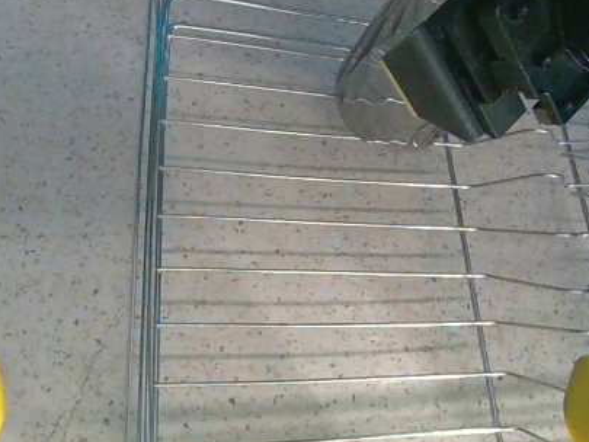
Operator: Does the dish rack seen at 368,316 appear on the left or right relative to the tool tip?
Robot: right
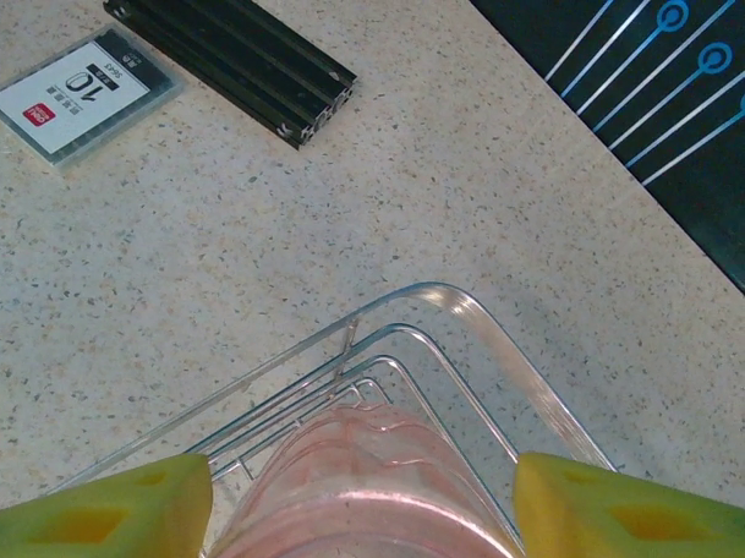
Operator: Does the dish rack seen at 422,349 appear on the left or right relative to the tool tip?
Robot: right
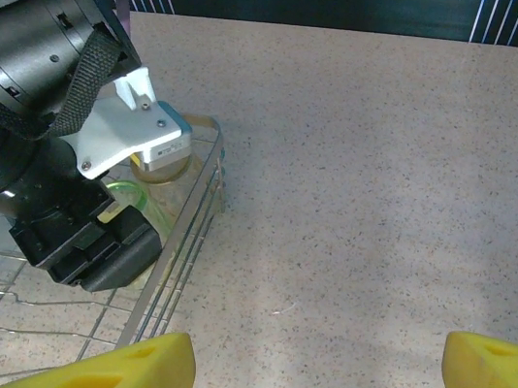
Operator: Does the rack seen at 54,325 appear on the left or right relative to the tool tip?
Robot: left
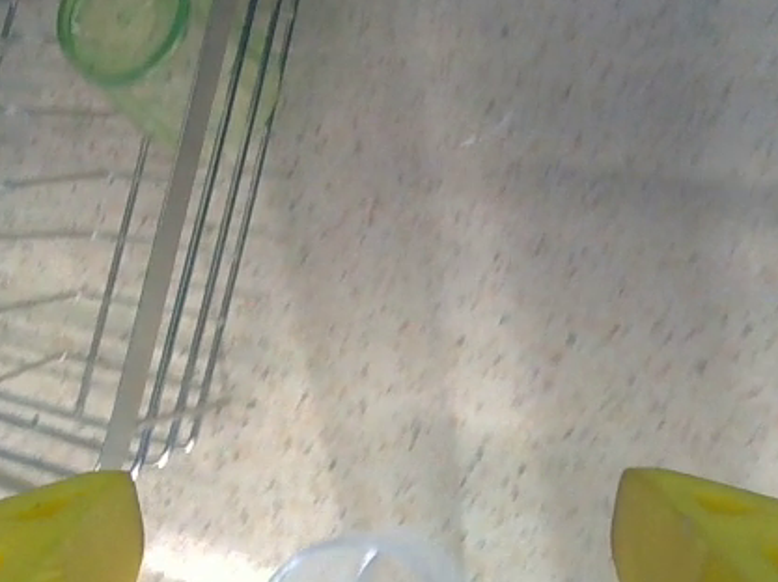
Operator: Does the rack seen at 60,254 appear on the left or right relative to the tool tip?
Robot: left
